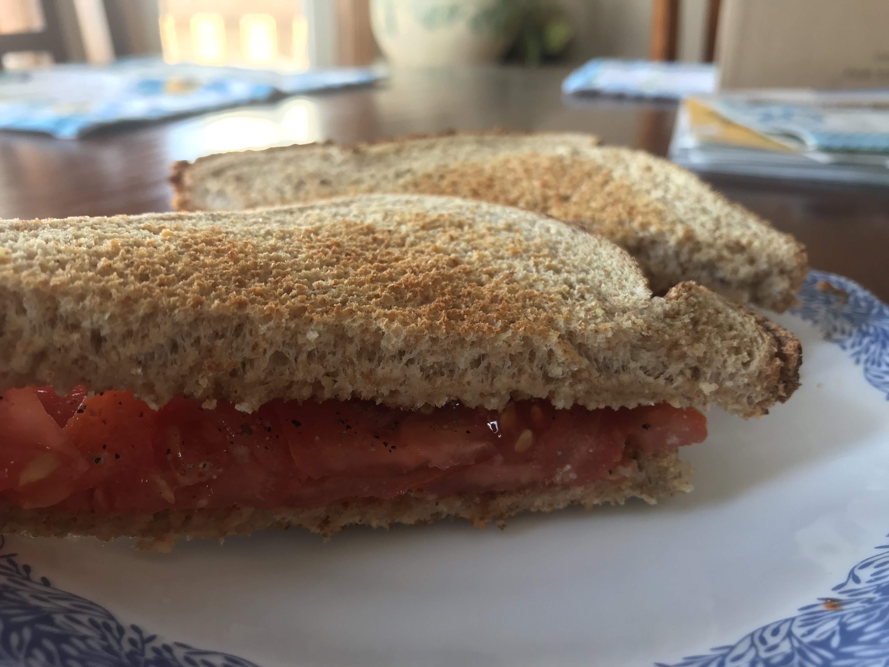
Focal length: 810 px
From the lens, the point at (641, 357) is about 111mm away.
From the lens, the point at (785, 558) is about 106mm away.
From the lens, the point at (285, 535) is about 111mm away.
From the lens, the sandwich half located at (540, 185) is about 154mm away.
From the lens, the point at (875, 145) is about 175mm away.
